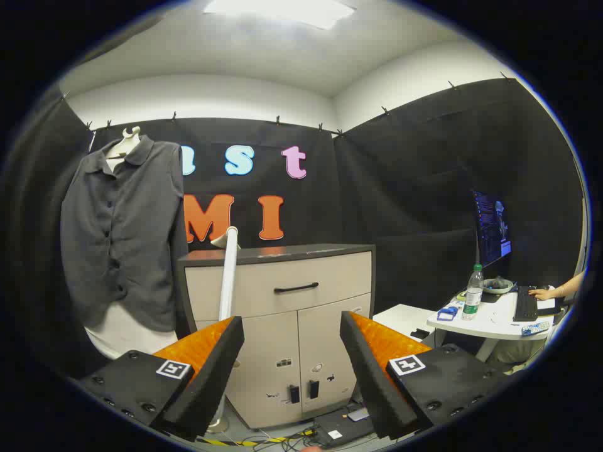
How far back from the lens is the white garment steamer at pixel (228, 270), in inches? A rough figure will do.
16
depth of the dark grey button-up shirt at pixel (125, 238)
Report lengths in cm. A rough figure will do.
42
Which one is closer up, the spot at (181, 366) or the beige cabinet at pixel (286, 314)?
spot at (181, 366)
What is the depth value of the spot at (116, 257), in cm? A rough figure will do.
39
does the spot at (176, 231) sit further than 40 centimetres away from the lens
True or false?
true
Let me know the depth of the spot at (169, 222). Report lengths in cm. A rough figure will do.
49
